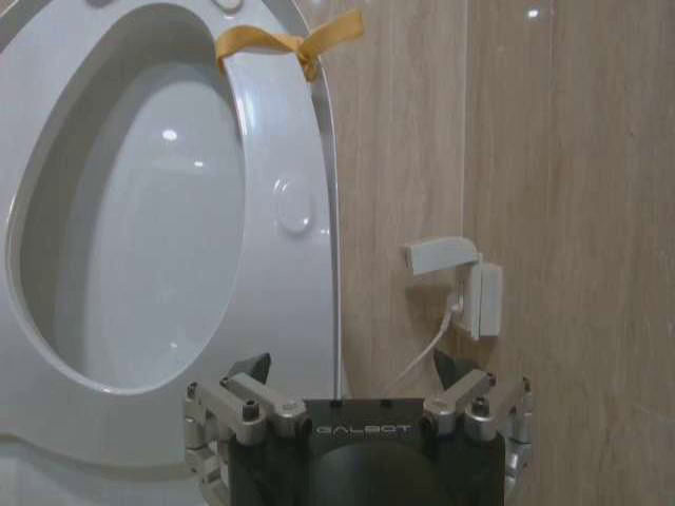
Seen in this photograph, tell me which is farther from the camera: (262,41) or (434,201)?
(434,201)

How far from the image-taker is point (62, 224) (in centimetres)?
32.6

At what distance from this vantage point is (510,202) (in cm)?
59.6

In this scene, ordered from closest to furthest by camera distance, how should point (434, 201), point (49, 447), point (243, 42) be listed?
point (49, 447)
point (243, 42)
point (434, 201)

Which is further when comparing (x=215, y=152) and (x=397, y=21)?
(x=397, y=21)

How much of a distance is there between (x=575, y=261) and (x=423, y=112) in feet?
1.153

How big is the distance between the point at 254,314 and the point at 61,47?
0.291 meters

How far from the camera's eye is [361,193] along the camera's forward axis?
665mm

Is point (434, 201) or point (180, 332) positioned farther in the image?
point (434, 201)

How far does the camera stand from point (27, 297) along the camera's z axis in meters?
0.297

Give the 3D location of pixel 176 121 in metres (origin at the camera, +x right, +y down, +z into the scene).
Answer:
(-0.188, -0.114, 0.382)

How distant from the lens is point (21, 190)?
30.0 cm

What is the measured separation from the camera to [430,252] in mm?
558

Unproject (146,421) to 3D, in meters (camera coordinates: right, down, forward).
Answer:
(-0.165, 0.104, 0.282)

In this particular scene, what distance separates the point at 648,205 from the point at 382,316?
423 millimetres

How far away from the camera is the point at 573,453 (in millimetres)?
447

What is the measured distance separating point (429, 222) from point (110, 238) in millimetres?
525

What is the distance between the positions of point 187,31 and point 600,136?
496mm

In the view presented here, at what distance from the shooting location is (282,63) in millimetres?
354

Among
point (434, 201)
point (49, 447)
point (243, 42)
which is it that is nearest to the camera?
point (49, 447)

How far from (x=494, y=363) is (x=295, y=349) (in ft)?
1.565

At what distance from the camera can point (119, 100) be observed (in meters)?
0.367

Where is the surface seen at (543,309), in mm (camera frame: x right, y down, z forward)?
(304, 60, 507)
